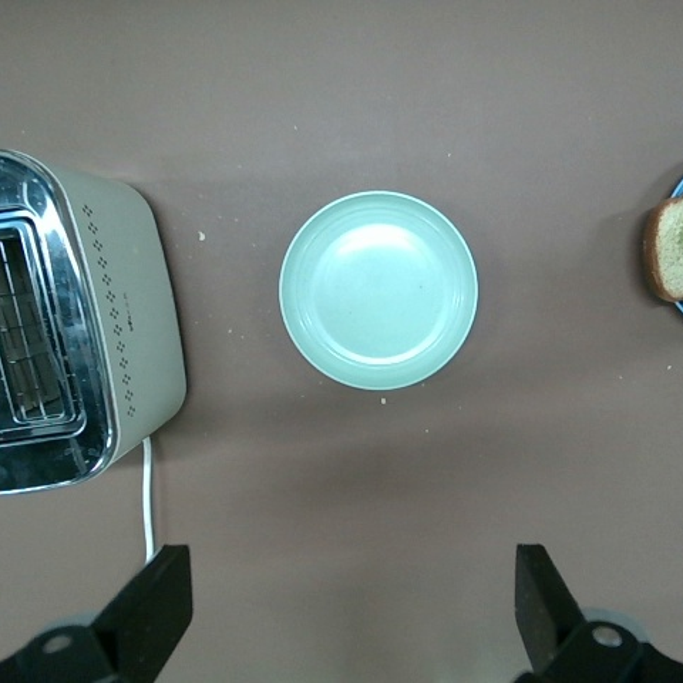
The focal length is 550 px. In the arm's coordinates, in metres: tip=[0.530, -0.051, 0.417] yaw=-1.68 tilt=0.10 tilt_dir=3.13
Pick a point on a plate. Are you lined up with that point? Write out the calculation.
Plate: pixel (377, 285)
Going straight down, the gripper lands at: (376, 331)
Offset right in the image ≈ 0.003 m
Offset up in the image ≈ 0.048 m
Image right, in the arm's axes = (cos(yaw), sin(yaw)) = (cos(-1.68), sin(-1.68)) = (-0.109, -0.994)
Image up, in the arm's axes = (-sin(yaw), cos(yaw)) = (0.994, -0.109)
Move = offset right * image right + offset up * image up = 0.003 * (-0.109, -0.994) + 0.048 * (0.994, -0.109) = (0.047, -0.008) m
Goal = tip + move = (0.530, -0.051) + (0.047, -0.008) = (0.577, -0.059) m
Distance to move = sqrt(0.047^2 + (-0.008)^2) = 0.048 m
Lined up (within 0.02 m)? 0.048 >= 0.02, so no
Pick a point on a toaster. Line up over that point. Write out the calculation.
Toaster: pixel (51, 248)
Going straight down, the gripper lands at: (376, 331)
Offset right in the image ≈ -0.222 m
Offset up in the image ≈ 0.092 m
Image right, in the arm's axes = (cos(yaw), sin(yaw)) = (cos(-1.68), sin(-1.68)) = (-0.109, -0.994)
Image up, in the arm's axes = (-sin(yaw), cos(yaw)) = (0.994, -0.109)
Move = offset right * image right + offset up * image up = -0.222 * (-0.109, -0.994) + 0.092 * (0.994, -0.109) = (0.116, 0.211) m
Goal = tip + move = (0.530, -0.051) + (0.116, 0.211) = (0.646, 0.160) m
Distance to move = sqrt(0.116^2 + 0.211^2) = 0.241 m
Already lined up (within 0.02 m)? 0.241 >= 0.02, so no
